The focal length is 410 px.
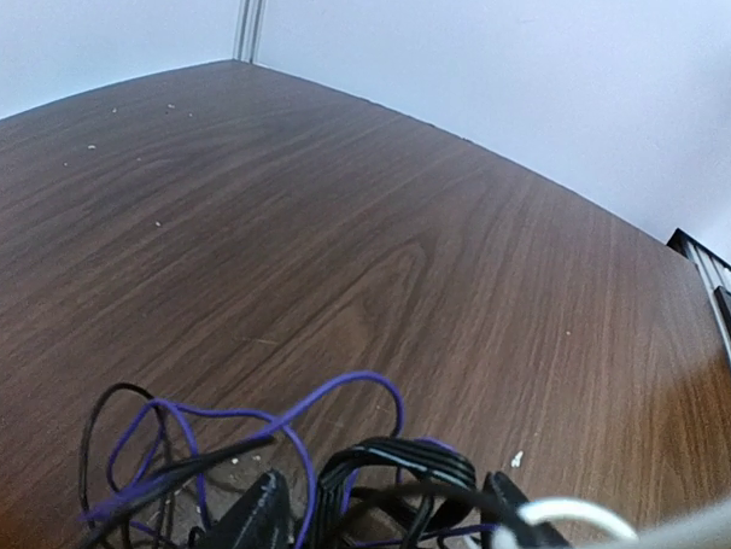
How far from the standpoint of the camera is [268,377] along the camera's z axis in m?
0.158

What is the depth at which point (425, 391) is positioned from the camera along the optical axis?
169mm

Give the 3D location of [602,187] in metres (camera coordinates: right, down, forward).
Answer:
(0.300, -0.112, 0.448)

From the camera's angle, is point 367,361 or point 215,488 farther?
point 367,361

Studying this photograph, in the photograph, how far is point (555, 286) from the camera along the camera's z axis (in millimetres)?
256

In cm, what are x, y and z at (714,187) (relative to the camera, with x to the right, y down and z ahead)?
(43.2, -11.1, 36.7)

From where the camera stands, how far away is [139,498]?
0.350ft

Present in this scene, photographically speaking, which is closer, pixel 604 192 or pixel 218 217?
pixel 218 217

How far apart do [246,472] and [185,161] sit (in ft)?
0.768

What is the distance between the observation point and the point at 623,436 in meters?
0.167

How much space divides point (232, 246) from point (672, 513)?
269 mm

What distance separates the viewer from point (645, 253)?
345 mm

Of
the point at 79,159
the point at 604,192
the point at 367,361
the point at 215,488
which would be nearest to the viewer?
the point at 215,488

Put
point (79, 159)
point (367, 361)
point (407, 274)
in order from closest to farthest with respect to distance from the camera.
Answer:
1. point (367, 361)
2. point (407, 274)
3. point (79, 159)

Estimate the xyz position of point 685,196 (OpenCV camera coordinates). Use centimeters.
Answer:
(40.0, -10.1, 39.3)

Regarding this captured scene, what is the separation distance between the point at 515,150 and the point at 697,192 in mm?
249

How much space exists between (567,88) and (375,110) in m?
0.236

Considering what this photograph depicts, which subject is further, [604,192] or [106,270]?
[604,192]

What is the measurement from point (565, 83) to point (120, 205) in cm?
47.4

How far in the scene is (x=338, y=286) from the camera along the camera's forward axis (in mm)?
209

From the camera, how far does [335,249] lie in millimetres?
233

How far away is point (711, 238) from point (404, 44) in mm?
485

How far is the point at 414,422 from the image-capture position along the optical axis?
0.510 ft
